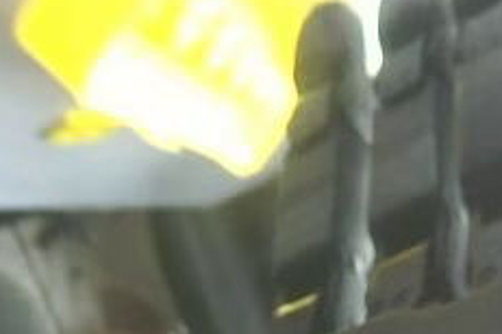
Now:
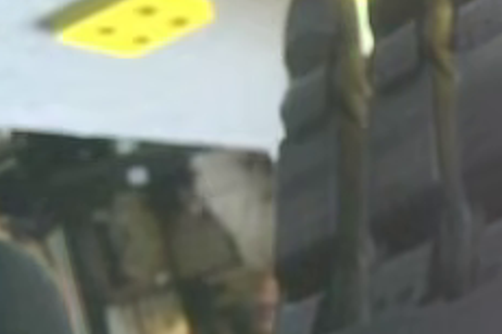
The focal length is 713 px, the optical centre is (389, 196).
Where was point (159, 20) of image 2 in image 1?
out of view
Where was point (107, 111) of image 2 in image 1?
out of view
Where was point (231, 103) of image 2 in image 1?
out of view
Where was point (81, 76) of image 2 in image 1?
out of view
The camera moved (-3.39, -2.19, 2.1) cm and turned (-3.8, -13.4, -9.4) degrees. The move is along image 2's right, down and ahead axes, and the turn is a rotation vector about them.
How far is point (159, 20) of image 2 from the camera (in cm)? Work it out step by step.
Match in image 1: out of view, so can't triangulate
Depth by eye ≈ 24.7 cm
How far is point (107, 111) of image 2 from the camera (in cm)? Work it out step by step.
Match in image 1: out of view, so can't triangulate
Depth by eye ≈ 32.3 cm
